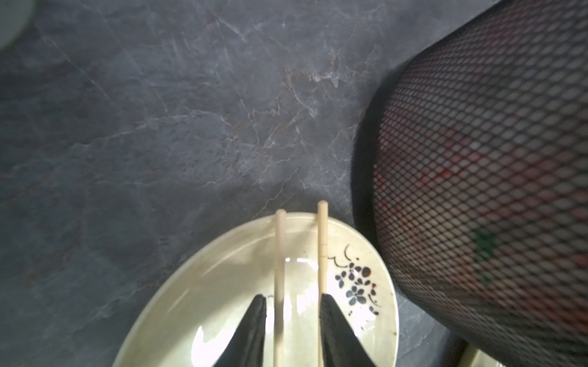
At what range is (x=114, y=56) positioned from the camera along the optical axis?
0.276 feet

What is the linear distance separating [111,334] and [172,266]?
0.107 ft

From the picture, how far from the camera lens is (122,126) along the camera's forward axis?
0.086m

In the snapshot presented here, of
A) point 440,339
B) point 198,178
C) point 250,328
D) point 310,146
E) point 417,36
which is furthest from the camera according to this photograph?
point 440,339

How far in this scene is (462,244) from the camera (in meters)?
0.080

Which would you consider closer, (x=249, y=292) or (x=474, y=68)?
(x=474, y=68)

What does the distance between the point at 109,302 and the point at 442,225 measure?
14.2 centimetres

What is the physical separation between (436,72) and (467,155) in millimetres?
46

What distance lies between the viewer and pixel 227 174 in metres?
0.104

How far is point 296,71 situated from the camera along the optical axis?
119 mm

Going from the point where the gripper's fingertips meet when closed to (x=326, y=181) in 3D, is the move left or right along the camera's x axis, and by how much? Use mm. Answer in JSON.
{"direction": "right", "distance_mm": 21}

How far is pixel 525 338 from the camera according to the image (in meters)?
0.071

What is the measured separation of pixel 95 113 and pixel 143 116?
1.6 centimetres

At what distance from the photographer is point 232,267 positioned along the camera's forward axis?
10.0cm

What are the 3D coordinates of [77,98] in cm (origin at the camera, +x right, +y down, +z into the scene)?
(-8.4, -3.2, 8.0)

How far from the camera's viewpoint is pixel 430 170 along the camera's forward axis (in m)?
0.088

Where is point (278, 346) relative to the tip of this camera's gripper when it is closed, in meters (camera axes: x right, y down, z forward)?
(-0.007, 0.028, 0.011)

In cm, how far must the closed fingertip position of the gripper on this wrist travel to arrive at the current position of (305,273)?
2.4

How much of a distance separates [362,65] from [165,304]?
0.168 meters

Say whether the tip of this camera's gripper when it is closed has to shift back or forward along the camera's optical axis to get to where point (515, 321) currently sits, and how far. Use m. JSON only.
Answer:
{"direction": "back", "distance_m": 0.024}

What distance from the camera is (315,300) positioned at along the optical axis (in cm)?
12.2

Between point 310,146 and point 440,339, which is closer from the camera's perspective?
point 310,146

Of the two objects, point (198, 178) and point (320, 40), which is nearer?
point (198, 178)

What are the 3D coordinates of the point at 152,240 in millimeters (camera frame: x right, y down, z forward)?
(-62, 23, 92)

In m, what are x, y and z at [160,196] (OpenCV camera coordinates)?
(-0.059, 0.005, 0.092)

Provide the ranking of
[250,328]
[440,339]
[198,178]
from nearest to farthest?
[250,328] → [198,178] → [440,339]

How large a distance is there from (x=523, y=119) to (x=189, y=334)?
147 millimetres
